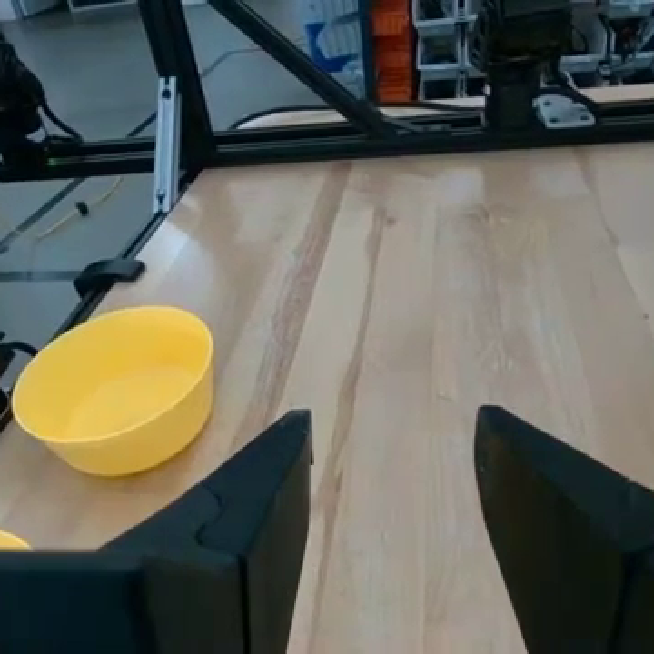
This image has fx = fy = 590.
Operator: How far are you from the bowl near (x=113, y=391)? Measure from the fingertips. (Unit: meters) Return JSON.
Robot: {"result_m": 0.327}
